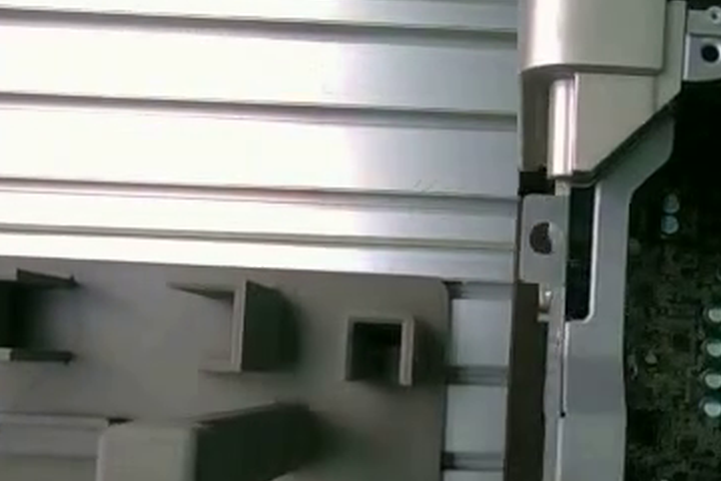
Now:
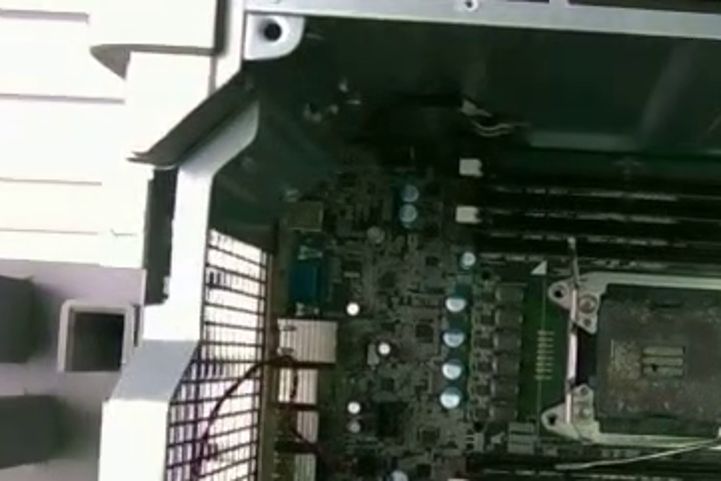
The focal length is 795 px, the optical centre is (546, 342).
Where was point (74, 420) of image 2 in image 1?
[326, 428]
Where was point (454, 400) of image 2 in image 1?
[717, 409]
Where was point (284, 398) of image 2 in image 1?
hidden
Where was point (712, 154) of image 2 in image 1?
out of view
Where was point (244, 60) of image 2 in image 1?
[683, 81]
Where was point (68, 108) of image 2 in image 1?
[314, 119]
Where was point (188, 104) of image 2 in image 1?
[633, 124]
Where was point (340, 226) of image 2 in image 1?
hidden
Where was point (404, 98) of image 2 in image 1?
[713, 114]
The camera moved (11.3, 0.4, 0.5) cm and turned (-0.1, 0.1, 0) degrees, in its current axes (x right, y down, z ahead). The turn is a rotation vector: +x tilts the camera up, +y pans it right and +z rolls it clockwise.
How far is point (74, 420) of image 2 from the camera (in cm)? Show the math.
In image 1: (326, 428)
Lens distortion: small
Without the rotation = (326, 428) rotated by (0.1, -0.1, 0) degrees = (325, 427)
Parallax in x = 325 - 74 = 251 px
Pixels from centre = 325 - 546 = -221 px
Depth = (focal length * move right - pixels from centre * move ahead) / parallax = (795 * 11.3 - (-221) * 0.5) / 251 = (8983.5 - (-110.5)) / 251 = 9094 / 251 = 36.2 cm
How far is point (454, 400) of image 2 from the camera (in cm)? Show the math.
In image 1: (717, 409)
Lens distortion: small
Without the rotation = (717, 409) rotated by (0.1, -0.1, 0) degrees = (716, 408)
Parallax in x = 716 - 454 = 262 px
Pixels from centre = 716 - 546 = 170 px
Depth = (focal length * move right - pixels from centre * move ahead) / parallax = (795 * 11.3 - 170 * 0.5) / 262 = (8983.5 - 85) / 262 = 8898.5 / 262 = 34.0 cm
